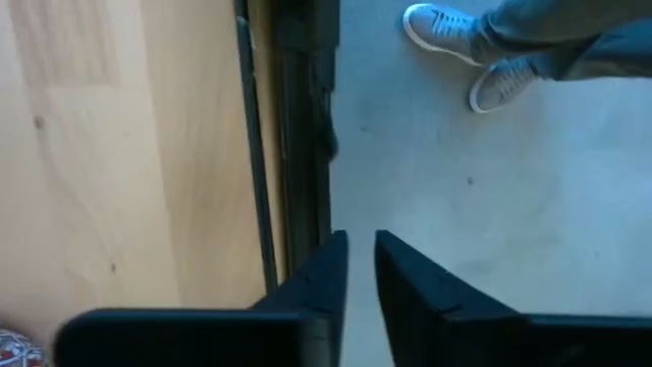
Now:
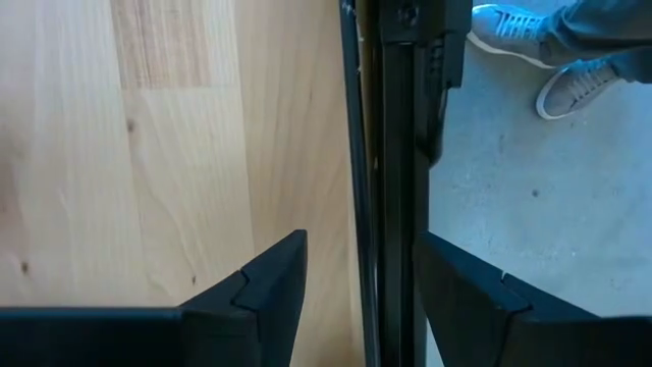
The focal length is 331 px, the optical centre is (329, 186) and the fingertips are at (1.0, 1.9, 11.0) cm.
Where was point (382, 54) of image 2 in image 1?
[283, 59]
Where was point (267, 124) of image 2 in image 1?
[178, 123]
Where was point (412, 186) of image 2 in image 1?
[312, 178]
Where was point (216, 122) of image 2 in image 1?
[127, 120]
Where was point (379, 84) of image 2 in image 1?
[282, 86]
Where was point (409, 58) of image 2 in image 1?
[305, 63]
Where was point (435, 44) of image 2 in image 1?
[315, 54]
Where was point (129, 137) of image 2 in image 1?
[38, 133]
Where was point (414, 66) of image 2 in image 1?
[308, 71]
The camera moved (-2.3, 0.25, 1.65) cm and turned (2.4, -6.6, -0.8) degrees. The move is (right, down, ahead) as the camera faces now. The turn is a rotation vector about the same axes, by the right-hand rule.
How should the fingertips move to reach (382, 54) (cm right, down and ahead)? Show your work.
Same point in image 1: (283, 59)
Lens distortion: small
With the camera's turn undone = (283, 59) rotated by (-2.4, 6.6, 0.8) degrees = (323, 75)
Shift in x = 323 - 382 = -59 px
Pixels from centre = 323 - 329 = -6 px
Depth = (focal length * move right - pixels from centre * move ahead) / shift = (331 * (-2.3) - (-6) * 1.65) / (-59) = (-761.3 - (-9.9)) / (-59) = -751.4 / (-59) = 12.7 cm
Right of the camera = (x - centre x) * depth / focal length = (382 - 329) * 12.7 / 331 = 2.0 cm
Down from the camera = (y - centre y) * depth / focal length = (54 - 186) * 12.7 / 331 = -5.1 cm
Offset = (right, down, depth) - fingertips = (2.0, -5.1, 12.7) - (1.0, 1.9, 11.0) = (1.0, -7.0, 1.7) cm
Between the fingers? no
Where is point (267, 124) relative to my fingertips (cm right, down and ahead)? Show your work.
Same point in image 1: (178, 123)
Lens distortion: small
With the camera's turn undone = (178, 123) rotated by (-2.4, 6.6, 0.8) degrees = (224, 138)
Shift in x = 224 - 267 = -43 px
Pixels from centre = 224 - 329 = -105 px
Depth = (focal length * move right - pixels from centre * move ahead) / shift = (331 * (-2.3) - (-105) * 1.65) / (-43) = (-761.3 - (-173.25)) / (-43) = -588.05 / (-43) = 13.7 cm
Right of the camera = (x - centre x) * depth / focal length = (267 - 329) * 13.7 / 331 = -2.6 cm
Down from the camera = (y - centre y) * depth / focal length = (124 - 186) * 13.7 / 331 = -2.6 cm
Offset = (right, down, depth) - fingertips = (-2.6, -2.6, 13.7) - (1.0, 1.9, 11.0) = (-3.6, -4.5, 2.7) cm
Between the fingers? no
